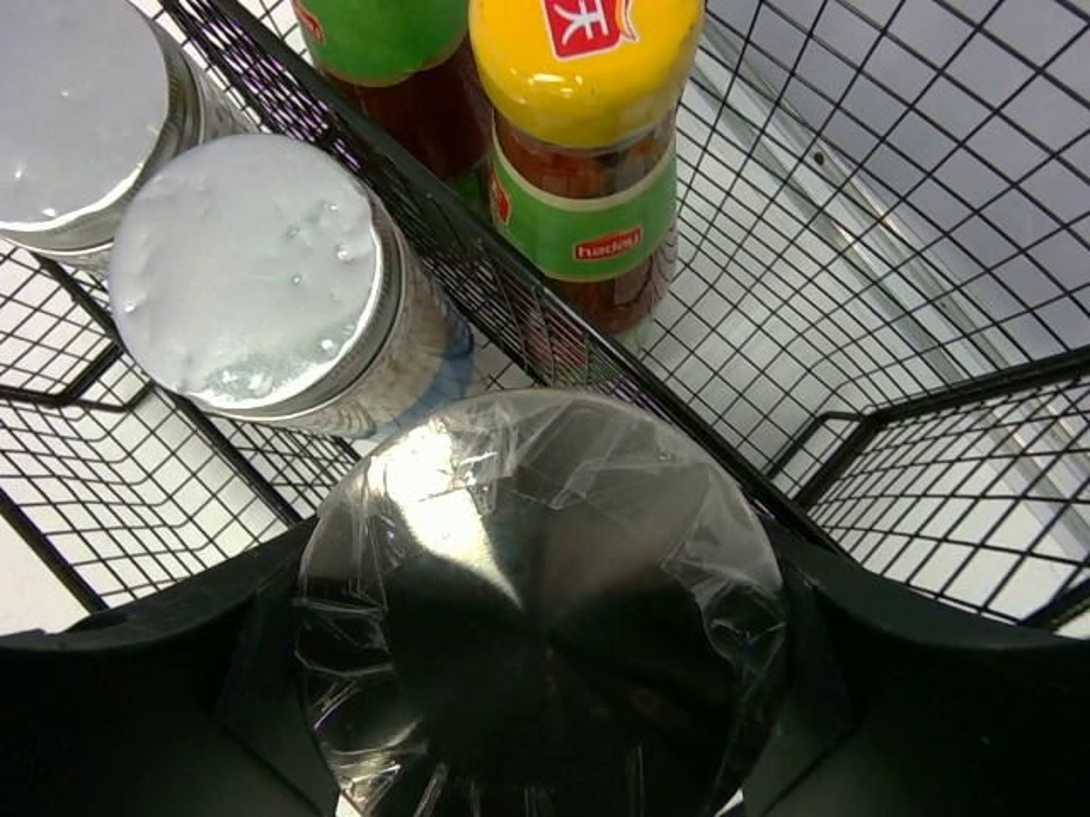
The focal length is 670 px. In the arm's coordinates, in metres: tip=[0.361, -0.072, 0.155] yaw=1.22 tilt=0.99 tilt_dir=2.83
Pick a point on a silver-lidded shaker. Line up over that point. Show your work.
Silver-lidded shaker: at (537, 596)
Where the gripper would land: (539, 499)
Gap right in the image ≈ 0.004 m
Gap up in the image ≈ -0.012 m
Image right, in the arm's axes = (cos(yaw), sin(yaw)) = (cos(1.22), sin(1.22)) = (0.344, 0.939)
Image up, in the arm's axes = (-sin(yaw), cos(yaw)) = (-0.939, 0.344)
Move = gap right × image right + gap up × image up = 0.004 × (0.344, 0.939) + (-0.012) × (-0.939, 0.344) = (0.013, 0.000) m
Goal = tip + move = (0.361, -0.072) + (0.013, 0.000) = (0.374, -0.072) m
Length of the move = √(0.013² + 0.000²) = 0.013 m
Already lined up (within 0.02 m)? 0.013 < 0.02, so yes
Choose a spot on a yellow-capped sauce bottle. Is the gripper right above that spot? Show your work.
Yellow-capped sauce bottle: at (579, 119)
Where the gripper would land: (539, 499)
Gap right in the image ≈ 0.010 m
Gap up in the image ≈ 0.052 m
Image right, in the arm's axes = (cos(yaw), sin(yaw)) = (cos(1.22), sin(1.22)) = (0.344, 0.939)
Image up, in the arm's axes = (-sin(yaw), cos(yaw)) = (-0.939, 0.344)
Move = gap right × image right + gap up × image up = 0.010 × (0.344, 0.939) + 0.052 × (-0.939, 0.344) = (-0.045, 0.027) m
Goal = tip + move = (0.361, -0.072) + (-0.045, 0.027) = (0.316, -0.045) m
Length of the move = √((-0.045)² + 0.027²) = 0.052 m
Lined up (within 0.02 m)? 0.052 ≥ 0.02, so no
